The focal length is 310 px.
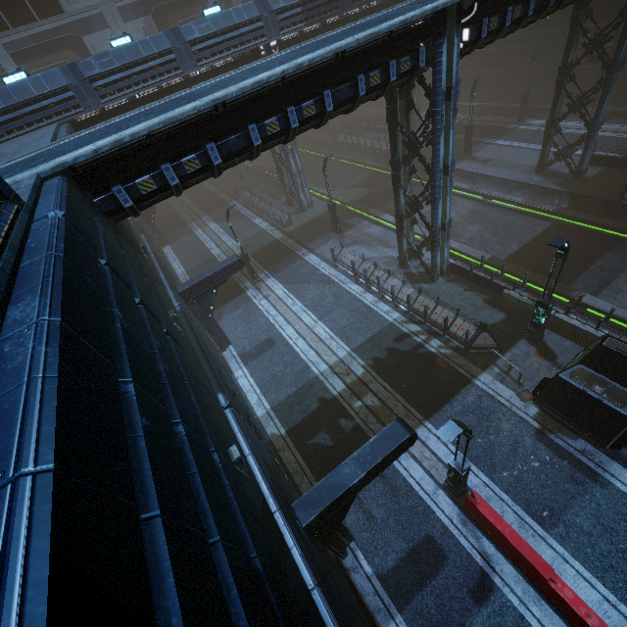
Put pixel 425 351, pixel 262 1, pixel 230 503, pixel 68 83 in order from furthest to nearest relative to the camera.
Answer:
pixel 262 1, pixel 68 83, pixel 425 351, pixel 230 503

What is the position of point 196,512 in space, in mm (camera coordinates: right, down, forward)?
(-1045, 1780, 2799)

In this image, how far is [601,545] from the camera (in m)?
9.27

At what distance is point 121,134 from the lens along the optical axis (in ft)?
24.7

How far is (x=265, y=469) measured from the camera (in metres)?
7.46

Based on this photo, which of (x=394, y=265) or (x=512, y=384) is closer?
(x=512, y=384)

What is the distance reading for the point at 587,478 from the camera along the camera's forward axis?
10.4 meters

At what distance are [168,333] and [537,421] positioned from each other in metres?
13.3

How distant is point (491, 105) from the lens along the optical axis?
116 ft

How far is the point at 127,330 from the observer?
13.8ft

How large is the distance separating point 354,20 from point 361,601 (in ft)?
108

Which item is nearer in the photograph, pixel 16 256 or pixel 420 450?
pixel 16 256

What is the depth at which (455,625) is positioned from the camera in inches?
351

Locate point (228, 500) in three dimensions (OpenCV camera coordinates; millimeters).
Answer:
(-1025, 2258, 3793)

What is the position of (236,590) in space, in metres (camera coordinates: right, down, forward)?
(-0.64, 2.31, 2.62)

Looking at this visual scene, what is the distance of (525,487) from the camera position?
35.0 ft

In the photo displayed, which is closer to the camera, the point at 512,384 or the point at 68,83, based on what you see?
the point at 512,384

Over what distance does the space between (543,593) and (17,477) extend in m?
13.0

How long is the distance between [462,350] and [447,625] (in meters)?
9.88

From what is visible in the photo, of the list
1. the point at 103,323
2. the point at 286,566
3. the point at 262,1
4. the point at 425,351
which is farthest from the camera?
the point at 262,1

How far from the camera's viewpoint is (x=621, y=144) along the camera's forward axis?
23.5 m

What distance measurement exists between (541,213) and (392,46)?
17859mm

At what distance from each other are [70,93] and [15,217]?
60.1ft
